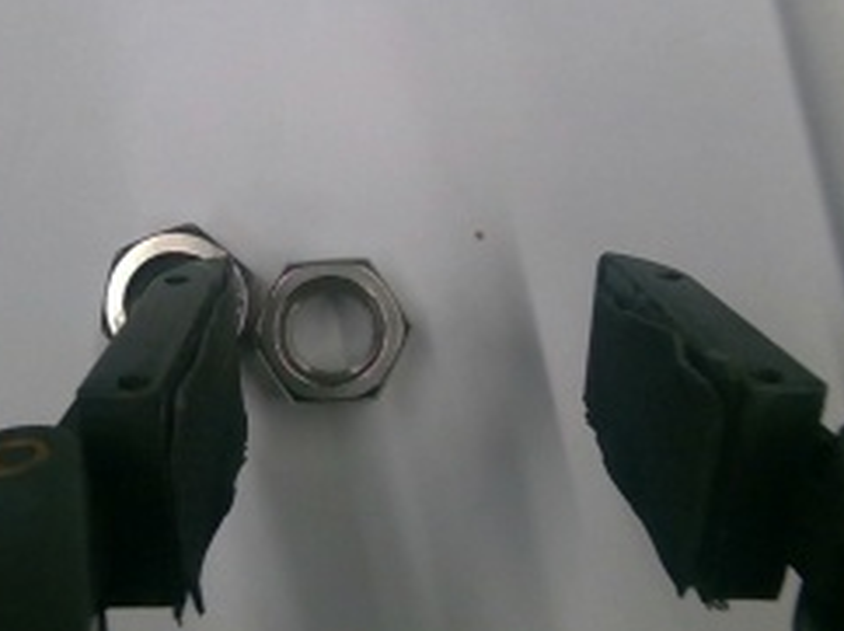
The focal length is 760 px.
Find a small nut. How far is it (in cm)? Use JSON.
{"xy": [350, 277], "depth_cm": 11.1}
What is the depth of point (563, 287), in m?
0.120
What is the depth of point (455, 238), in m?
0.121
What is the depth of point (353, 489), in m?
0.118
